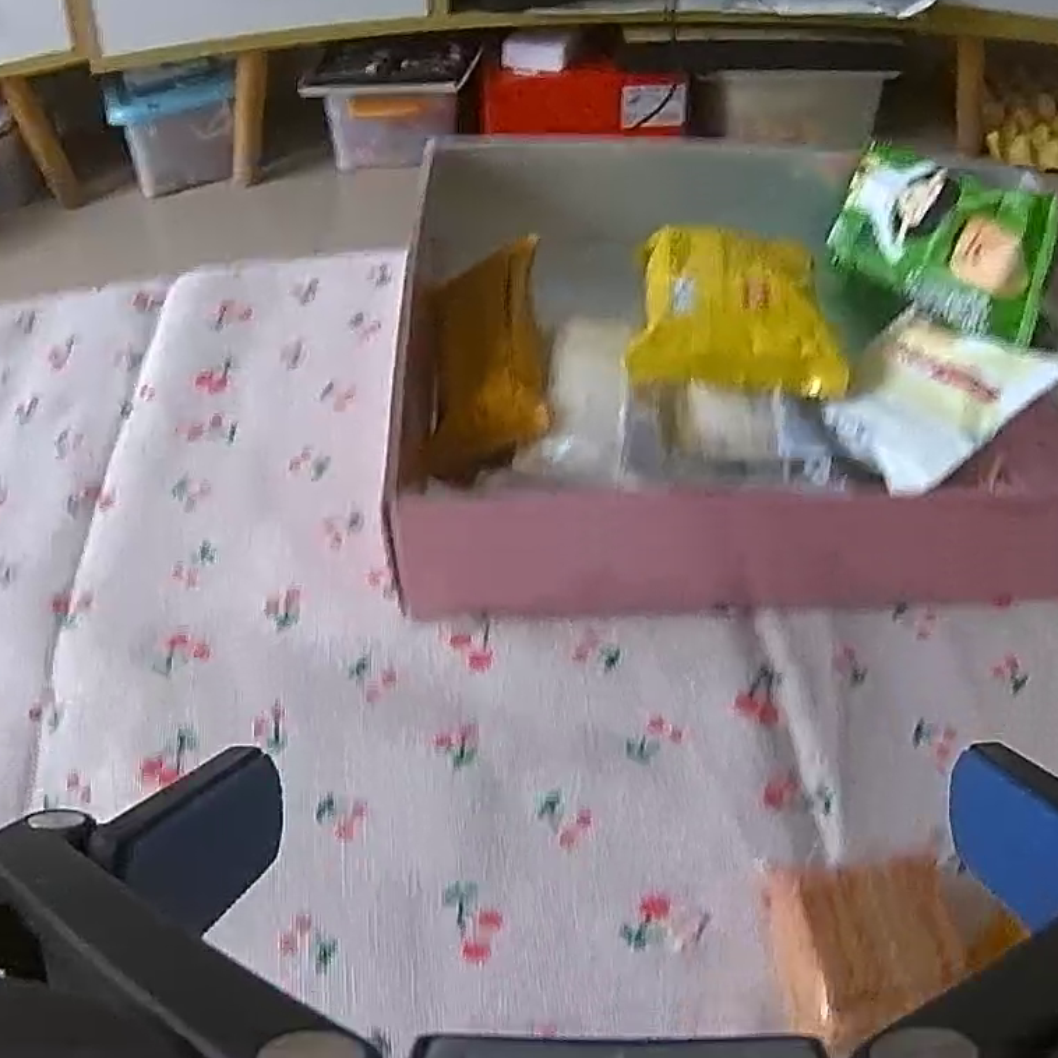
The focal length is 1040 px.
<question>A laser rangefinder at the camera fires one pulse that strikes both the green pack seen at (954, 242) and the orange wafer pack seen at (856, 940). Does the reflection off the green pack seen at (954, 242) come back earlier?</question>
<answer>no</answer>
<question>Suppose the green pack seen at (954, 242) gets flicked horizontally so it leaves the picture as soon as possible. Does it go right or left?</question>
<answer>right</answer>
<question>If you scatter-plot the objects' pixel coordinates on matplotlib's default y-up axes without inverting them, which of the green pack seen at (954, 242) or the orange wafer pack seen at (856, 940) is plotted lower?</question>
<answer>the green pack</answer>
<question>Measuring distance in pixels from the image's bottom edge, which of the orange wafer pack seen at (856, 940) or the green pack seen at (954, 242) is closer?</question>
<answer>the orange wafer pack</answer>
<question>If a fog effect that thickens with distance were added to this image, which of the orange wafer pack seen at (856, 940) or the green pack seen at (954, 242) would stay more clearly visible?</question>
<answer>the orange wafer pack</answer>
